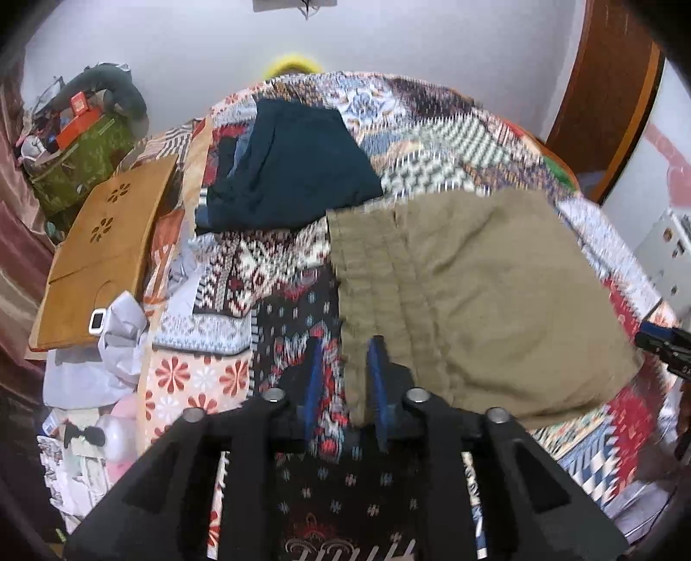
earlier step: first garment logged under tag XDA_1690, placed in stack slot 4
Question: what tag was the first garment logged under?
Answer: tag XDA_1690

Question: Pick the farther one: the folded dark navy garment @ (294,168) or the spot at (394,301).
Answer: folded dark navy garment @ (294,168)

Question: Is the patchwork bedspread @ (285,311) nearer to the point the photo was taken from than the spot at (275,377)?
Answer: No.

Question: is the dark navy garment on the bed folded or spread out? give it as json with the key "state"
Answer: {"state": "folded"}

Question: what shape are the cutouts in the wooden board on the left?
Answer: they're shaped like little flowers.

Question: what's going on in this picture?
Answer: robot gripper arms are reaching over a bed with a patchwork cover, where a khaki garment is laid out near a dark navy one.

